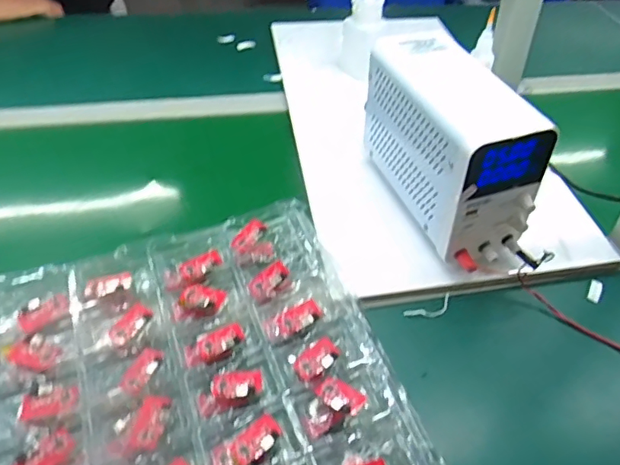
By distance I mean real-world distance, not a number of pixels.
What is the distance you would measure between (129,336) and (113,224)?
3.302ft

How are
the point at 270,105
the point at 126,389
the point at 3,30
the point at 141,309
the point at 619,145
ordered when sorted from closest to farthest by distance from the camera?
the point at 126,389
the point at 141,309
the point at 270,105
the point at 619,145
the point at 3,30

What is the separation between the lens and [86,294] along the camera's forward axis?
470 mm

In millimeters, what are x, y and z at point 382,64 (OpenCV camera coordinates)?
(73, -167, 511)

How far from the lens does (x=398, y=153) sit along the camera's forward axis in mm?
525

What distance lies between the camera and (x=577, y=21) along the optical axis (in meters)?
1.066

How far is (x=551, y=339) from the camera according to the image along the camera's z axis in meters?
0.469

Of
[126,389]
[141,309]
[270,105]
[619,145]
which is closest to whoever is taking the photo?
[126,389]

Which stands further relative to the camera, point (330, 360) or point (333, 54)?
point (333, 54)

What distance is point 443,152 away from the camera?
0.443 metres

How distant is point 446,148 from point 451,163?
14 millimetres

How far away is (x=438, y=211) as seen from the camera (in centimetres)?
47.9

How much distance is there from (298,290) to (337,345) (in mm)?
62

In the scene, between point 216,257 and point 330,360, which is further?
point 216,257

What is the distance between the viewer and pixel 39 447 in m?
0.376

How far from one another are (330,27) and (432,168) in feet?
1.574

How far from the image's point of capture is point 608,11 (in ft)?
3.153

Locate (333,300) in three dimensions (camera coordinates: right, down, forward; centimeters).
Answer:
(2.2, 5.7, 45.1)

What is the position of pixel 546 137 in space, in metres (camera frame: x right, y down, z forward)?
(0.195, -0.079, 0.414)

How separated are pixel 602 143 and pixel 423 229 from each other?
0.551 m

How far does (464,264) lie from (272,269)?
179 millimetres

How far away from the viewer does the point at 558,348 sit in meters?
0.466

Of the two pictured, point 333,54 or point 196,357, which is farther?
point 333,54
